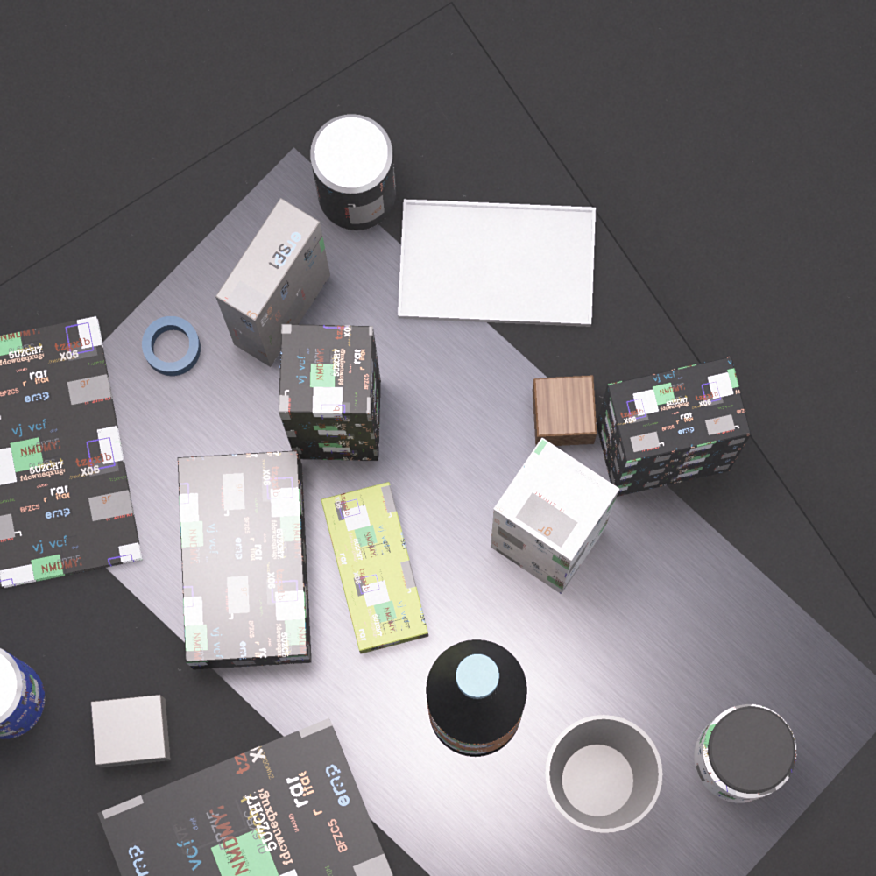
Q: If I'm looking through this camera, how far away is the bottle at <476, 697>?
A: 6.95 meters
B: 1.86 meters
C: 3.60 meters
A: B
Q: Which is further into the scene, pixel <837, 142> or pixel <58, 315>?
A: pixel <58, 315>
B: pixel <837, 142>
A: B
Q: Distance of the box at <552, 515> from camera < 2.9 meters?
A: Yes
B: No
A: A
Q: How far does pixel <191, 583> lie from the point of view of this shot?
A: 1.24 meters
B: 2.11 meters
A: B
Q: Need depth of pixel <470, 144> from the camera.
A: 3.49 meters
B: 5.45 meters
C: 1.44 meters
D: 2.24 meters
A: D
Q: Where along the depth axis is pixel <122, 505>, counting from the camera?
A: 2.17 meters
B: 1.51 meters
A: A
